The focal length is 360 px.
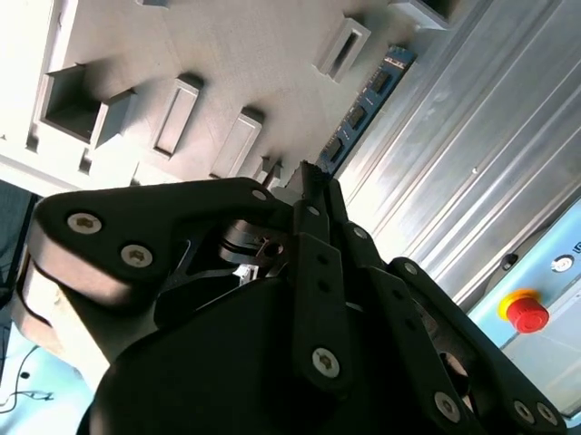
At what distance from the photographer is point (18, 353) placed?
1.422 metres

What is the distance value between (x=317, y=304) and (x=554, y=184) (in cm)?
30.7

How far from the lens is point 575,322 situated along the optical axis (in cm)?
32.8

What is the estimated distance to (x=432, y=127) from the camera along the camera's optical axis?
268 mm

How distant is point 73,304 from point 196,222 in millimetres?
35

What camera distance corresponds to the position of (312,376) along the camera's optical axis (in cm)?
6.3

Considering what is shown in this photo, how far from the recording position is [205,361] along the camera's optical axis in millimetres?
64

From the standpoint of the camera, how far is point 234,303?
0.079m

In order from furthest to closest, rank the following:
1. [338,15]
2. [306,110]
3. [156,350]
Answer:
[306,110] → [338,15] → [156,350]

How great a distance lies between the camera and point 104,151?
274 millimetres

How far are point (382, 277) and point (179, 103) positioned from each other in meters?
0.195

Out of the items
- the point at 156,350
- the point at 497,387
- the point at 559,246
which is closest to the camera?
the point at 156,350

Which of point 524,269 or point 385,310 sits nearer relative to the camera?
point 385,310

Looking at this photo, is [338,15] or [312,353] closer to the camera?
[312,353]

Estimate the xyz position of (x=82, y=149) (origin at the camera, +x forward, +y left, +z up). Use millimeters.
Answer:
(273, 159, 50)

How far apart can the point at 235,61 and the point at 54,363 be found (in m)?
1.703

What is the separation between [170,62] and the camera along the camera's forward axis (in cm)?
23.5

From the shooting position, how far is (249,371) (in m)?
0.066

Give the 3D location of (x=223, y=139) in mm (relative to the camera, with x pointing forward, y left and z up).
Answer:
(263, 48, 55)

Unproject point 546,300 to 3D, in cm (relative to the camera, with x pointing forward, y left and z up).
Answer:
(30.4, -22.0, -7.3)

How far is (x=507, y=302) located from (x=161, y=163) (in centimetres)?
30.6

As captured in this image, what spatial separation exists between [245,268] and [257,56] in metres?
0.170

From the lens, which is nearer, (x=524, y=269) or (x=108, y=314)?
(x=108, y=314)
